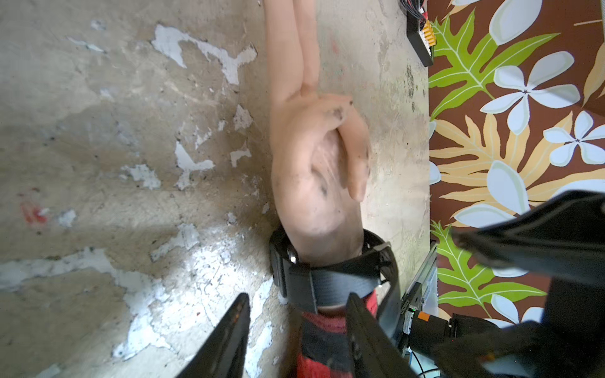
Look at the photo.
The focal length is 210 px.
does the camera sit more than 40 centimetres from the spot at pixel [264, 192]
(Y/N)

N

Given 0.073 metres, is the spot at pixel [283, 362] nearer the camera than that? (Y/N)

N

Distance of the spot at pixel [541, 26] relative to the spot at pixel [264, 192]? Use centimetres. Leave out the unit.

67.7

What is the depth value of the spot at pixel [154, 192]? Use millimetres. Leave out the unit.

103

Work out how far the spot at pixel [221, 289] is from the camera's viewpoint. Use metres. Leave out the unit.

0.129

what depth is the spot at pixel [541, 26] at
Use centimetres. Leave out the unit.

43.9

